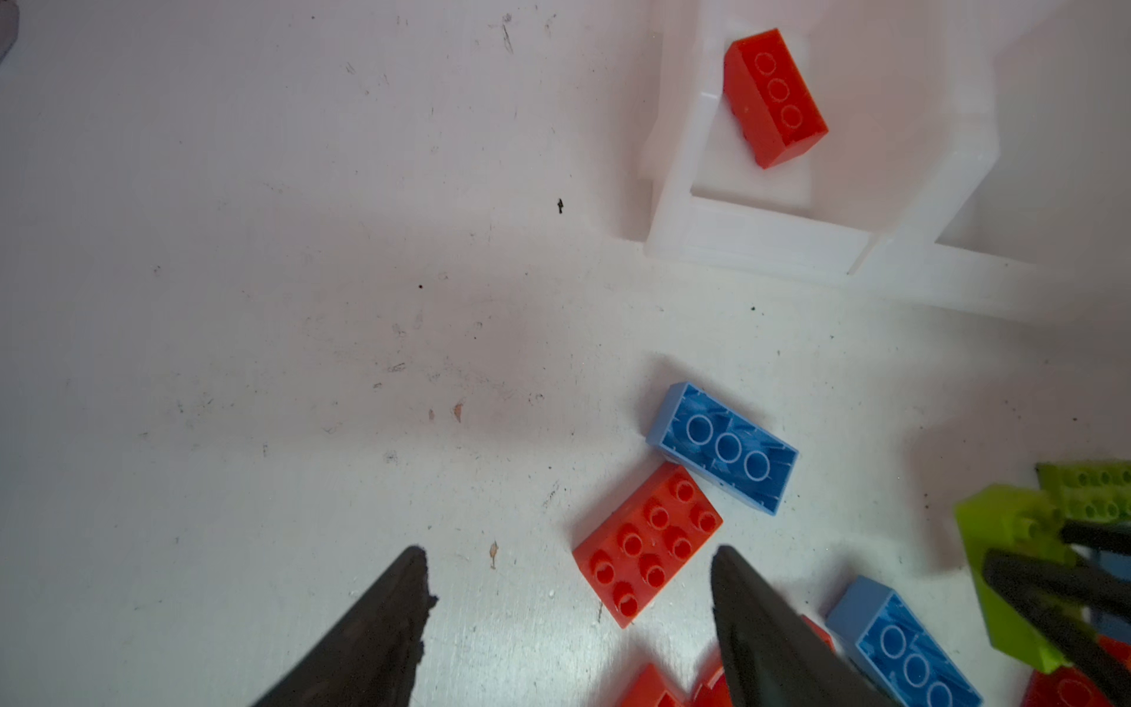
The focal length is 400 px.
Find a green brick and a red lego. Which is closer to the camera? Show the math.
Green brick: at (1011, 519), depth ≈ 17.1 cm
Red lego: at (763, 84), depth ≈ 21.9 cm
Compare the depths: 17.1 < 21.9
Answer: green brick
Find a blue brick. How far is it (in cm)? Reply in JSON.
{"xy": [701, 433], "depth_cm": 19.0}
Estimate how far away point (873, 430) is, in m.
0.224
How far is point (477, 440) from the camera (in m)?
0.191
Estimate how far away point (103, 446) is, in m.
0.168
